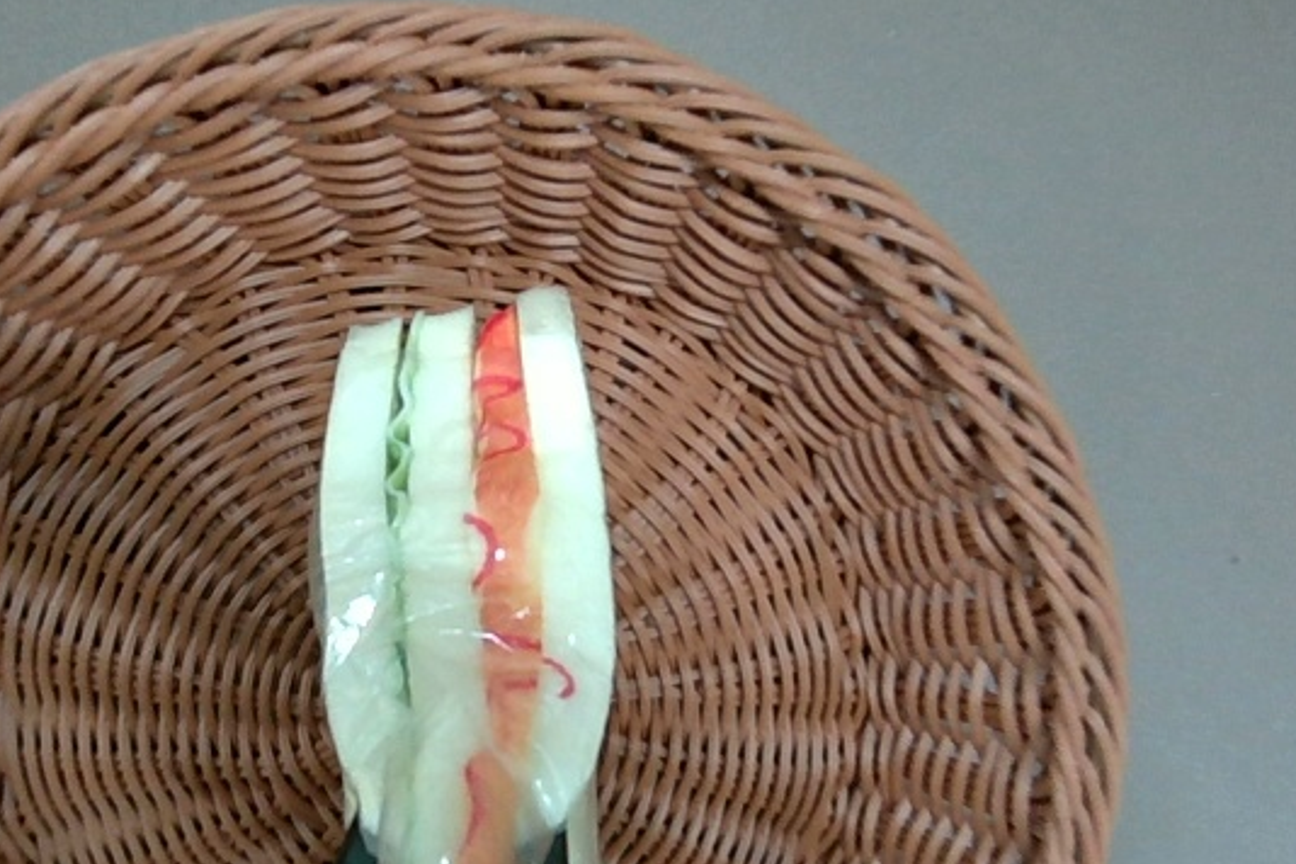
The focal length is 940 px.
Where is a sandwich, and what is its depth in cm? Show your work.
Pixel: (469, 593)
Opposite edges: (327, 706), (612, 687)
Apparent size = √((612 − 327)² + (706 − 687)²) = 286 px
True size ≈ 4.4 cm
Distance from the camera = focal length × true size ÷ apparent size = 940 × 4.4 ÷ 286 = 14.5 cm
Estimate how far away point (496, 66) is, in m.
0.172
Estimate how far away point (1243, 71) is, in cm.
23.8
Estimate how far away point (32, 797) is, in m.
0.235
